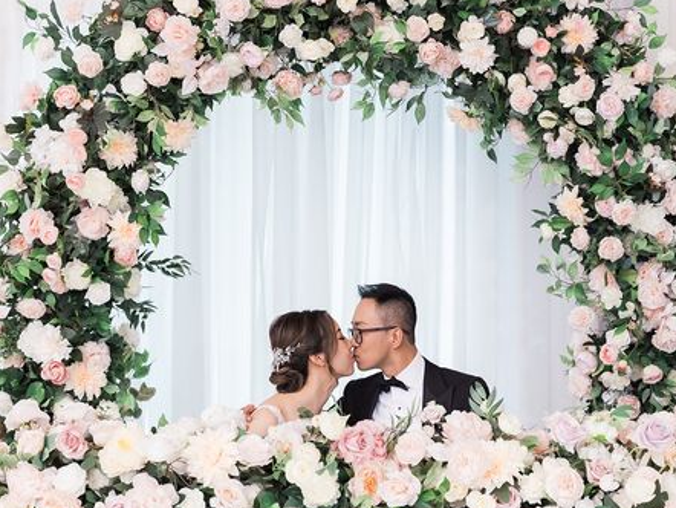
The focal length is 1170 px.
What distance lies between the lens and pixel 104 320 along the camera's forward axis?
3254 mm

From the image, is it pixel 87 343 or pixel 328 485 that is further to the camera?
pixel 87 343

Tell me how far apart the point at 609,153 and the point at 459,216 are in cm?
66

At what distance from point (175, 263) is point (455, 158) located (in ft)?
3.41

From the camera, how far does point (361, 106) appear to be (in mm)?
3488

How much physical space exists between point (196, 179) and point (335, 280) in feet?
1.84

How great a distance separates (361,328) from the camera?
3.60 m

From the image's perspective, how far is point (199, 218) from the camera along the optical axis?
12.5 ft

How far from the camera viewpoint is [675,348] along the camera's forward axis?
130 inches

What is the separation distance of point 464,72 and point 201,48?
0.77 m

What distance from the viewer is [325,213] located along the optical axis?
3808mm

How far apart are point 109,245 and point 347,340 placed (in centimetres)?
81

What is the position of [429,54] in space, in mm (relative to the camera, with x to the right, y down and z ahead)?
(253, -556, 3238)

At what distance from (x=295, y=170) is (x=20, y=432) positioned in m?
1.52

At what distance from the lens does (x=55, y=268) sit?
3.15m

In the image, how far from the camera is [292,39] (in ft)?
10.7

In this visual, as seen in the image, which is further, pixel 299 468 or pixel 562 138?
pixel 562 138

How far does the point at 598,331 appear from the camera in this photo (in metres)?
3.51

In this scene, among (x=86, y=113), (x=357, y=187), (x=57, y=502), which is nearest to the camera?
(x=57, y=502)

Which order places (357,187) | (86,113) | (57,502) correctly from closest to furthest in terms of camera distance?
(57,502), (86,113), (357,187)

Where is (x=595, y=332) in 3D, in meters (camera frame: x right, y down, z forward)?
(0.78, 0.24, 3.50)

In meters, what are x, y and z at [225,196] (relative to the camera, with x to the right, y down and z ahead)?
(-0.37, -0.19, 3.83)

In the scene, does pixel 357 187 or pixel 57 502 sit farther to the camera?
pixel 357 187
